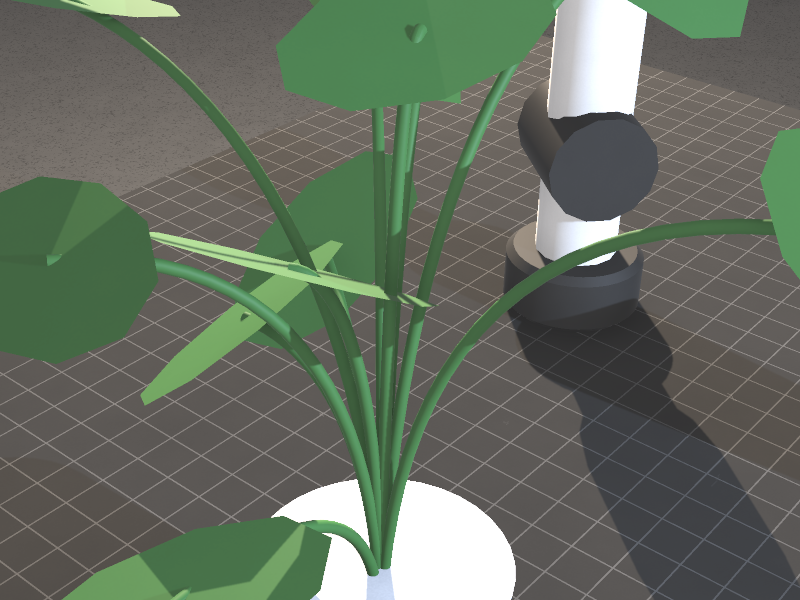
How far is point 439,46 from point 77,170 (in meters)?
2.451

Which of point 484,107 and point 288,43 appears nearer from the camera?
point 288,43

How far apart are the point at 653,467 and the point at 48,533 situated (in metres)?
0.279

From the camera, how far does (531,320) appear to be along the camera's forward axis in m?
0.716

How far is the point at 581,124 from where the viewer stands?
65.2cm

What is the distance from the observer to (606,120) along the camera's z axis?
0.649m

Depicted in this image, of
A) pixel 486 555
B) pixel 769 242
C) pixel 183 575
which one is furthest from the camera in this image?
pixel 769 242

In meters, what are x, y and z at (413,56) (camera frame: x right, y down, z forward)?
(0.004, -0.066, 0.351)

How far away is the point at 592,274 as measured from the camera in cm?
69.7

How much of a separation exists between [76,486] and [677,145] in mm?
518

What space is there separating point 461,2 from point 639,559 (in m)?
0.287

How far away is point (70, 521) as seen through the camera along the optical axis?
57.2 cm

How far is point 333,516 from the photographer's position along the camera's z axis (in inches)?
17.98

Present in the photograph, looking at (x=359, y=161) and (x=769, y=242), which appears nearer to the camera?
(x=359, y=161)

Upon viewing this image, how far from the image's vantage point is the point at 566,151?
2.148ft

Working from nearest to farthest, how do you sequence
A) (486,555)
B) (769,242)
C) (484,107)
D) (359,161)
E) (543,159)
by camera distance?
(484,107)
(486,555)
(359,161)
(543,159)
(769,242)

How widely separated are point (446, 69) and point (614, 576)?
0.281 meters

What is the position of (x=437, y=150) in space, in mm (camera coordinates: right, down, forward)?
(26, -105, 908)

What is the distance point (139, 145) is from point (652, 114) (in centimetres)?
199.9

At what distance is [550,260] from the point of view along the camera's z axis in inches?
27.91

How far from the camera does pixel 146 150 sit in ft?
9.152

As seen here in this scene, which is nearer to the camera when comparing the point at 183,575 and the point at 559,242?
the point at 183,575

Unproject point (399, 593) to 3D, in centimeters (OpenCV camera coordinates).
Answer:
(0.0, 9.6, 42.5)
